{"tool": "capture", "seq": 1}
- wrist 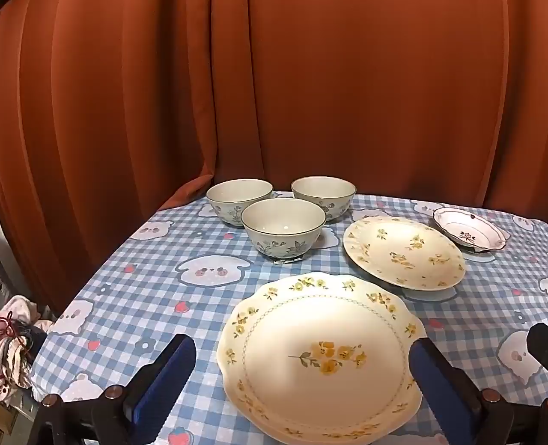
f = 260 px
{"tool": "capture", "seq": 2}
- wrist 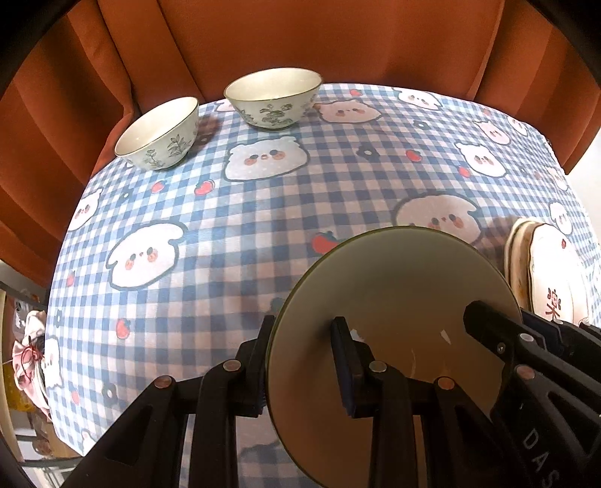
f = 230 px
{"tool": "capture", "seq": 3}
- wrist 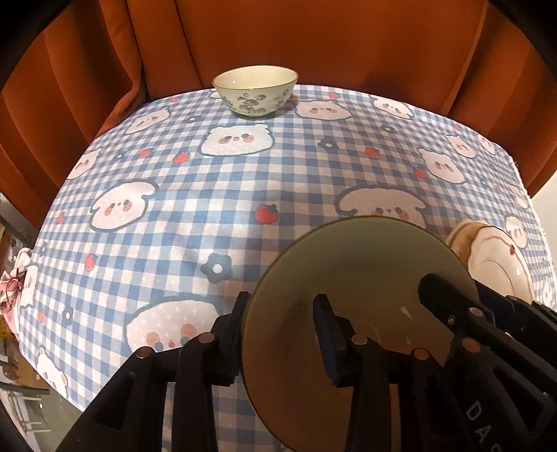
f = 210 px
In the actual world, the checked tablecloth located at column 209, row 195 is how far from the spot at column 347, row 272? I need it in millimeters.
Approx. 169 millimetres.
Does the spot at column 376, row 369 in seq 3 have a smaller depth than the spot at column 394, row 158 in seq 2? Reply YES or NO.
YES.
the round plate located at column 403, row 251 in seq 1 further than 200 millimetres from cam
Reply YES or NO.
YES.
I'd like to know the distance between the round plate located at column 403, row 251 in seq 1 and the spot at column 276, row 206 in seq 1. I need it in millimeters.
Approx. 231 millimetres.
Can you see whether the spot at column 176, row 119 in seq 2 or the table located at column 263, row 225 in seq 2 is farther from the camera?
The spot at column 176, row 119 in seq 2.
